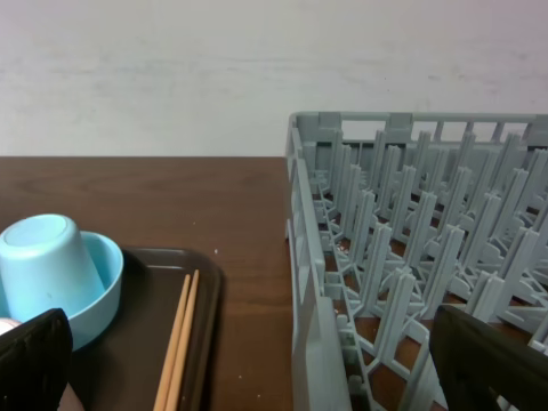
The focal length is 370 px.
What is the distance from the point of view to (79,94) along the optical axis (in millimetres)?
557

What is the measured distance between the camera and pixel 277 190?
526 millimetres

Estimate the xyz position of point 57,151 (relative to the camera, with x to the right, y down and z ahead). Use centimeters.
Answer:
(-37.1, -9.3, 60.3)

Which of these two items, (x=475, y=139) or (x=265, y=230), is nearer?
(x=265, y=230)

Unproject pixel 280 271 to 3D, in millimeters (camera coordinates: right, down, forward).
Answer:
(6, 66, 376)

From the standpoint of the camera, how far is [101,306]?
0.865ft

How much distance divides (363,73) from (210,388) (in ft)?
1.578

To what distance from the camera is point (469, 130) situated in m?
0.507

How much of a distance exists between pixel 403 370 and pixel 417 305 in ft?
0.226

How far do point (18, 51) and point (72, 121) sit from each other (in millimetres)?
123

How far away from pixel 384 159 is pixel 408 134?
45mm

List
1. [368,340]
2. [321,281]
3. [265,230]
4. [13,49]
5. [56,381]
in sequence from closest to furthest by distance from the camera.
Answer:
1. [56,381]
2. [321,281]
3. [368,340]
4. [265,230]
5. [13,49]

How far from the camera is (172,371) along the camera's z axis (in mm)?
261

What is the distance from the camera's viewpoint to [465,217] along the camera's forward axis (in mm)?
431

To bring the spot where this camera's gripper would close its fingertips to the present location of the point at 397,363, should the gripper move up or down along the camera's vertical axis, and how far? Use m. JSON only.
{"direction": "down", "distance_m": 0.076}

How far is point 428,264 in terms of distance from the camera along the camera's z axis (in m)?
0.366

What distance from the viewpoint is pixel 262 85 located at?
56.5 cm

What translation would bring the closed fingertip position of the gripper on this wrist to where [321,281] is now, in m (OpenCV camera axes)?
(0.035, 0.009, 0.119)

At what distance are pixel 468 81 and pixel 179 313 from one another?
21.10 inches

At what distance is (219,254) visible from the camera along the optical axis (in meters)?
0.395

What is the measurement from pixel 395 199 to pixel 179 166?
32.9 centimetres

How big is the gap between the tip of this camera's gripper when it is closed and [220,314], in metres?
0.238

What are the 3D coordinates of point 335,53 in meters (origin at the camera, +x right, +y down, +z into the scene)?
(0.088, -0.222, 0.547)

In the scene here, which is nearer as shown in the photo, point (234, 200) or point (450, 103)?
point (234, 200)

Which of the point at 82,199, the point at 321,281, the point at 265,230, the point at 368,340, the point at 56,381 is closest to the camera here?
the point at 56,381

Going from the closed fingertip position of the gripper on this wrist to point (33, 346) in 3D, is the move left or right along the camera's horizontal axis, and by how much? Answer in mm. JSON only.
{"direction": "left", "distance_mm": 43}
